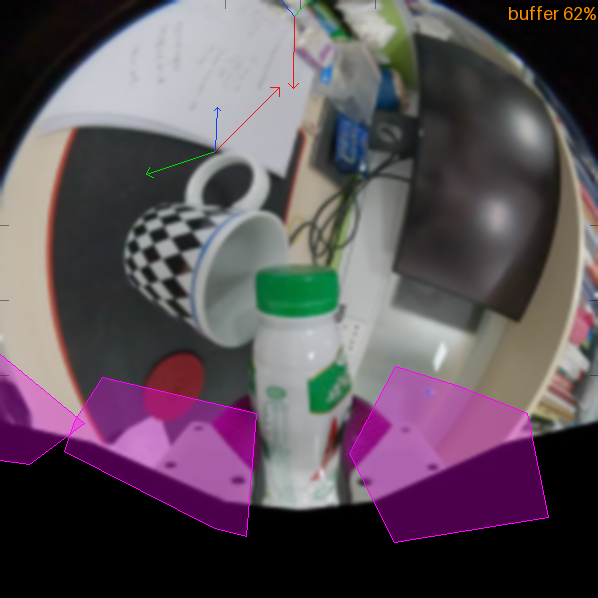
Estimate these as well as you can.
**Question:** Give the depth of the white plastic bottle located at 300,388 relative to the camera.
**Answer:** 9 centimetres

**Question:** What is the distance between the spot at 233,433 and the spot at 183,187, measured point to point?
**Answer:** 17 centimetres

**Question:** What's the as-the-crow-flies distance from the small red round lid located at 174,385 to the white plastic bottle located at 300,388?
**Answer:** 18 centimetres

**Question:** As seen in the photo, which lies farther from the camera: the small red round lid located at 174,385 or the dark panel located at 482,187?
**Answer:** The dark panel

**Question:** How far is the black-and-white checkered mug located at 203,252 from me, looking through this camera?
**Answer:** 9 centimetres

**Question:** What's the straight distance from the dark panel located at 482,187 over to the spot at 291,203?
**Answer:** 33 centimetres

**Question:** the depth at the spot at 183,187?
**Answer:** 15 centimetres

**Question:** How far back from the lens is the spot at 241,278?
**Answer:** 15 centimetres

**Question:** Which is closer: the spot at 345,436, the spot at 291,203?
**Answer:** The spot at 345,436

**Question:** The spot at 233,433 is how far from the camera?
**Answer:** 9 centimetres

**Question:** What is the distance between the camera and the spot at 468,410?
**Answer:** 42 centimetres

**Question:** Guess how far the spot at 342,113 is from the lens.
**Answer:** 31 centimetres

